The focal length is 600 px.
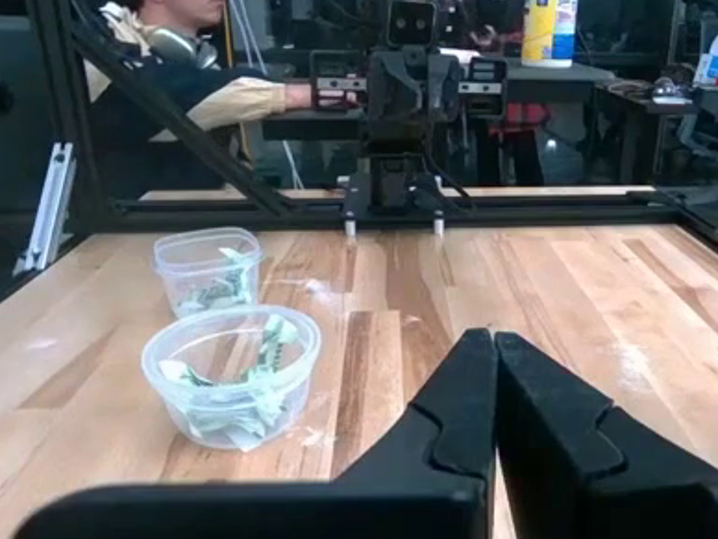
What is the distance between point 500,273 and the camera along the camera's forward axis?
1.975 ft

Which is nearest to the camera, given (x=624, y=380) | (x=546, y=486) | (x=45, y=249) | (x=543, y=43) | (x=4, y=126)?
(x=546, y=486)

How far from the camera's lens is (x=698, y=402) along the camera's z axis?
0.389m

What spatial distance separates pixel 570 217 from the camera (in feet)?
2.394

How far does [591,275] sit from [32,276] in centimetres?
55.8

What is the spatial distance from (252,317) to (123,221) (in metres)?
0.383

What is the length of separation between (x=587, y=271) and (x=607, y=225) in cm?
16.1

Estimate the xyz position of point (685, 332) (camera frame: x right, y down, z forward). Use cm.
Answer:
(27.6, 5.4, 47.5)

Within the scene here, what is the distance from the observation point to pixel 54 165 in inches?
27.67

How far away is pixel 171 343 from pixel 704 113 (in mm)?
2340

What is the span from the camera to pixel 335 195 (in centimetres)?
85.1

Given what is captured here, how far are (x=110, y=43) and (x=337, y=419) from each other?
1.609 feet

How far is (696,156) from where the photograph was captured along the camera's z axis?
239.4 centimetres

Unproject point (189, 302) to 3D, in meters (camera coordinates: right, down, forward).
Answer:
(-0.138, 0.027, 0.522)

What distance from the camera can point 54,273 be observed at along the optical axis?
0.644 m

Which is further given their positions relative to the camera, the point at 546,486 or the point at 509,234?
the point at 509,234

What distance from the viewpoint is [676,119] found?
91.32 inches

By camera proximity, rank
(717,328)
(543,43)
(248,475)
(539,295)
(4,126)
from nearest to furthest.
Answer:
(248,475) → (717,328) → (539,295) → (4,126) → (543,43)

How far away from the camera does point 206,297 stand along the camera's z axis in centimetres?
52.0

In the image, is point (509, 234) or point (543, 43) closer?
point (509, 234)

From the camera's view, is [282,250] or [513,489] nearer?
[513,489]

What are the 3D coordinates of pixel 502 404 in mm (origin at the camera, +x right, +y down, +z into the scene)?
(21, 20, 86)

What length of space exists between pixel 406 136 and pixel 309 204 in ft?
0.524
